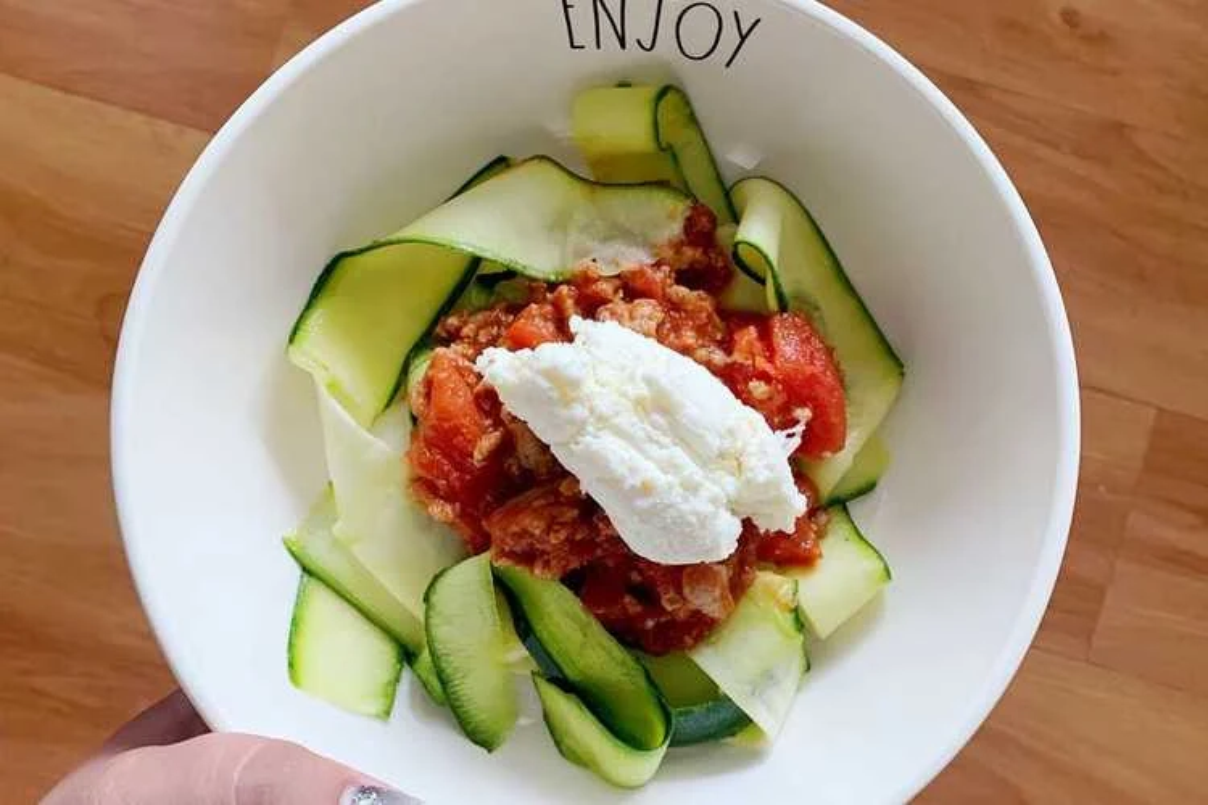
[INFO] the green zucchini strip @ column 827, row 306 camera range: 0.415 metres
[INFO] the ground turkey meat grasp width: 0.068 metres
[INFO] the white cheese width (real): 0.030 metres
[INFO] longest extent of the white cheese: 0.060 metres
[INFO] the white cheese camera distance: 0.381 metres
